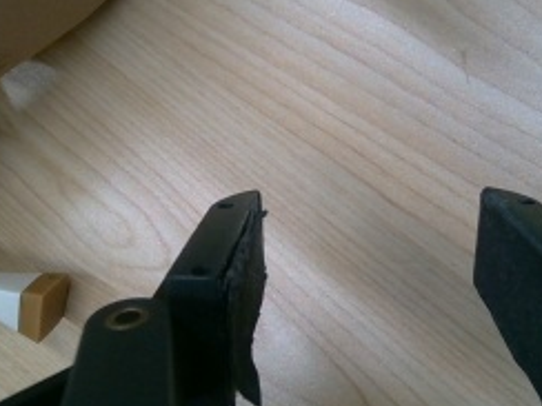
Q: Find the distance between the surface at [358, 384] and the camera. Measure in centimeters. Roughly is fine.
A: 14cm.
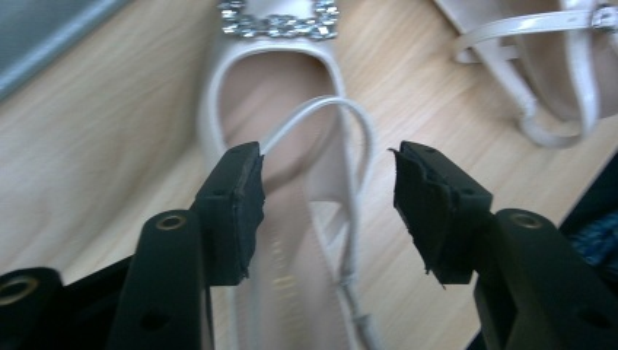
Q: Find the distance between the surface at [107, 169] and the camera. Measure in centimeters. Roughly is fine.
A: 18cm.
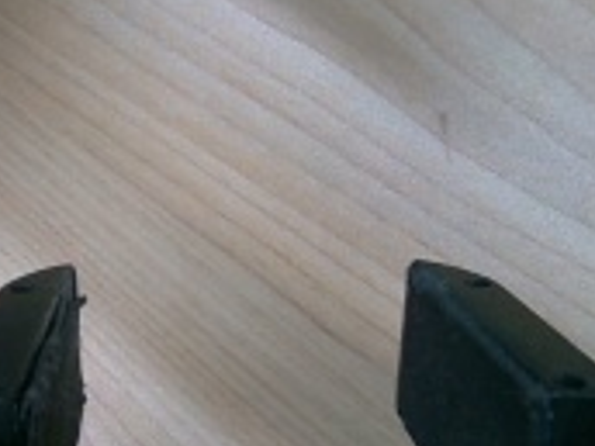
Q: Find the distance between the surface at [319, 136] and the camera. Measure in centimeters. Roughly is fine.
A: 16cm.
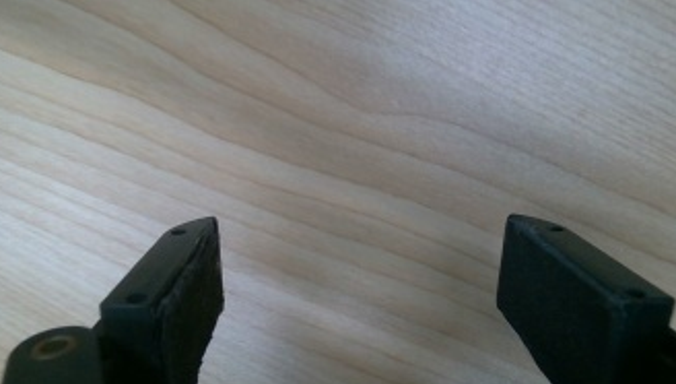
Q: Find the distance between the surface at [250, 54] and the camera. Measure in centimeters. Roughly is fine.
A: 12cm.
